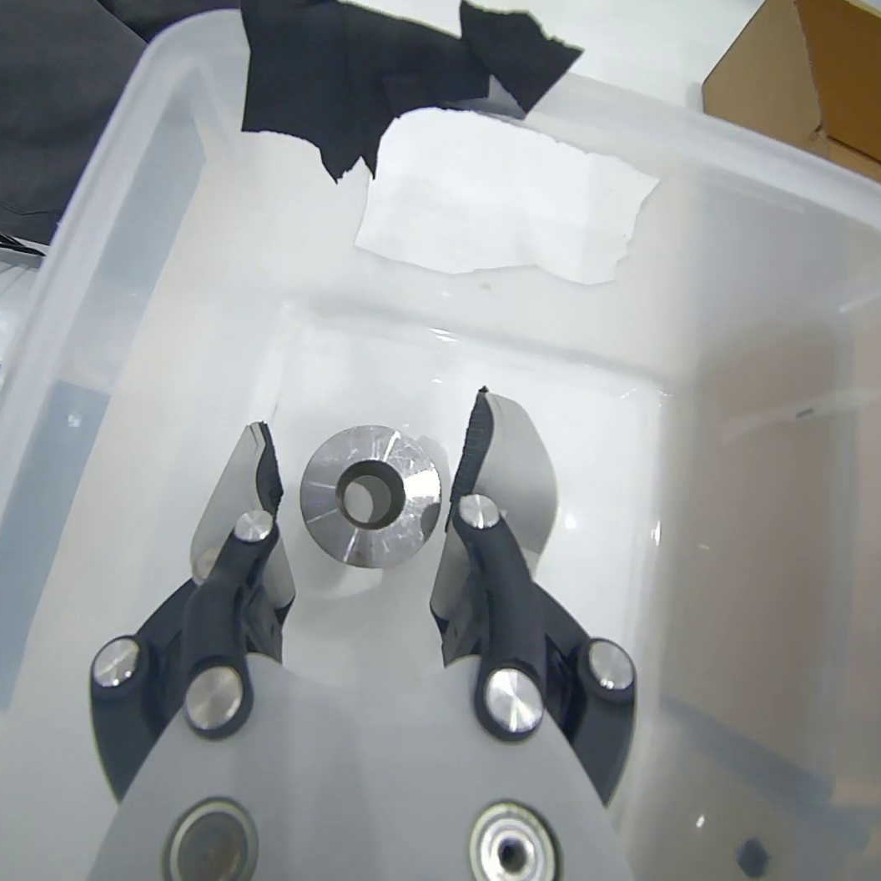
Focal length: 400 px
Question: What's your best estimate of how long the white paper label is?
Options: 2.7 inches | 0.3 inches | 0.7 inches | 1.4 inches
Answer: 2.7 inches

Question: What is the direct line distance between the white paper label located at (504, 208) and the conical steel bushing located at (370, 536)?
Options: 23.4 inches | 3.7 inches | 12.7 inches | 6.9 inches
Answer: 3.7 inches

Question: In this picture, how far from the camera is the white paper label?
Options: 4.1 inches | 2.0 inches
Answer: 4.1 inches

